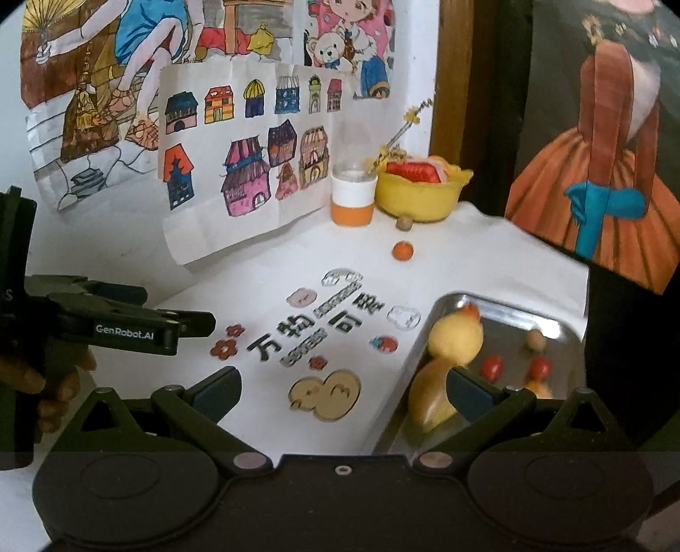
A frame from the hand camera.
depth from camera for point (379, 42)
[millimeters] Answer: 478 mm
For the pear located at (429, 400) and the yellow fruit located at (456, 339), whose distance to the camera is larger? Answer: The yellow fruit
How far is the tray located at (511, 304) from me, looking through this camera? [millimeters] Answer: 411 mm
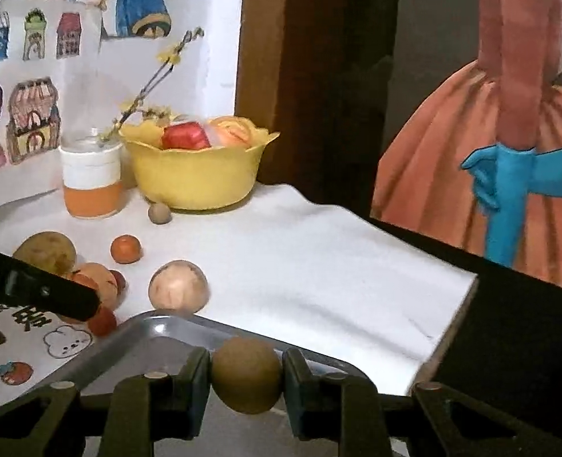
depth from camera for the brown round fruit located at (247, 375)
[millimeters] Answer: 125 mm
For point (214, 282) and point (508, 217), whose distance to the camera is larger? Answer: Point (508, 217)
How far is point (358, 337) from me, looking through this camera? [millimeters] Answer: 353 mm
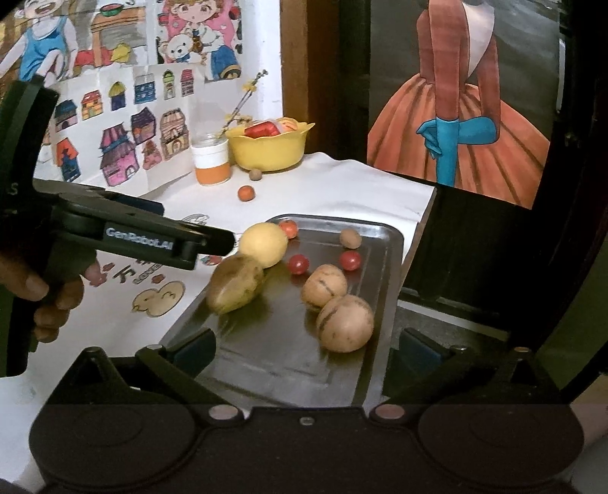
depth from camera for the small orange ball-shaped fruit located at (245, 193)
[millimeters] Answer: 508 mm
For the brownish-green oval fruit located at (236, 288) and the yellow plastic bowl located at (270, 152), whose distance to the camera is larger? Answer: The yellow plastic bowl
How far is the round pale-yellow fruit located at (265, 243) from me, looking through this camera? [millimeters] Answer: 326 mm
